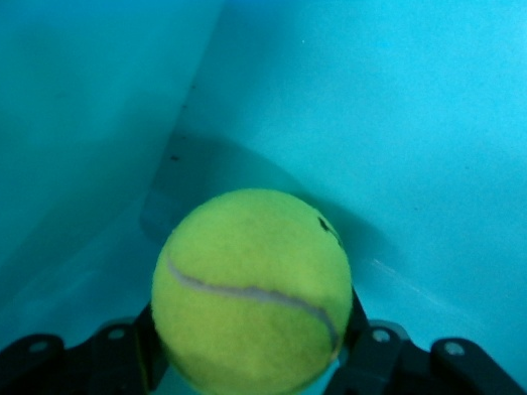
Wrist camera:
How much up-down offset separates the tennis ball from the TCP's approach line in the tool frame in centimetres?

3.0 cm up

